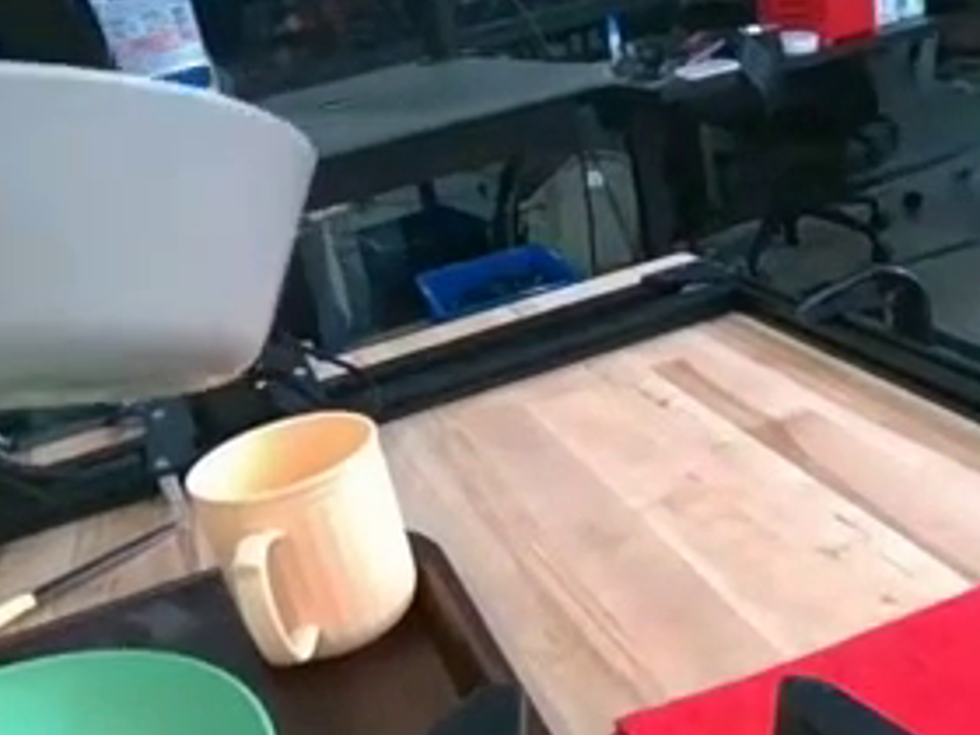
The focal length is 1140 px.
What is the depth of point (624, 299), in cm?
86.6
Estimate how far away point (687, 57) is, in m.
2.496
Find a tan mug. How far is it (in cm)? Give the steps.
Pixel: (302, 530)
Endpoints: (207, 566), (399, 511)
Size in the image = sqrt((399 - 207)^2 + (566 - 511)^2) = 200 px
Real size ≈ 8.6 cm
Distance from the camera = focal length * real size / size in the image = 1140 * 8.6 / 200 = 49.0 cm
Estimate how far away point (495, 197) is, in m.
3.493
